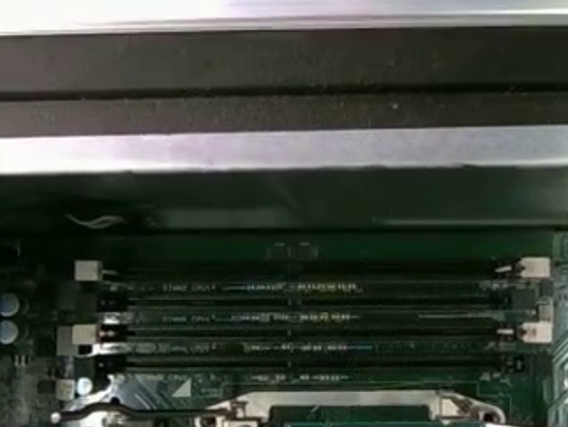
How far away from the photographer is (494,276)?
8.93 inches

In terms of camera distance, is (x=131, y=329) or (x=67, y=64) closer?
(x=67, y=64)

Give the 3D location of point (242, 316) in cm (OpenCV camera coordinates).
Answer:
(-1.4, 3.5, 23.6)

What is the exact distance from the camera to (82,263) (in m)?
0.23

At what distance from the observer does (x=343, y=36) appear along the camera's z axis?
91mm

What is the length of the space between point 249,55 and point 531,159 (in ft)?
0.13

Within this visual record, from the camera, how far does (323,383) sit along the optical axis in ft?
0.76

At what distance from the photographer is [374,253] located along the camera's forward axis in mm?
235

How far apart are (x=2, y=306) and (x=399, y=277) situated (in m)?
0.13

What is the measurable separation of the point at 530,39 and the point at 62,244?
7.71 inches

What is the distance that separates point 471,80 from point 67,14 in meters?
0.23

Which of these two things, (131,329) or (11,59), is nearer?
(11,59)

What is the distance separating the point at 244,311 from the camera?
0.775 ft

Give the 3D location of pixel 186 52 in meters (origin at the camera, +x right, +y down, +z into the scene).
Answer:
(-0.013, -0.021, 0.093)

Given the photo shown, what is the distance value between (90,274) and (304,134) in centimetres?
15.1

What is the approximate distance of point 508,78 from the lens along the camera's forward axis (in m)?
0.09

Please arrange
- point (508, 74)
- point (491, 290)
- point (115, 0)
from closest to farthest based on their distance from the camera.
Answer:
point (508, 74), point (491, 290), point (115, 0)

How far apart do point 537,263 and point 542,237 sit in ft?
0.07

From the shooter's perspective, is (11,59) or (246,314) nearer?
(11,59)

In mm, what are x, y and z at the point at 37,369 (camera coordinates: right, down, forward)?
(-84, 53, 243)

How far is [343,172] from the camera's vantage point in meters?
0.09

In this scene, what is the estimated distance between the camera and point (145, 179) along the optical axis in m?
0.10

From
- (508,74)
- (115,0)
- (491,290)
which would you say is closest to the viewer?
(508,74)
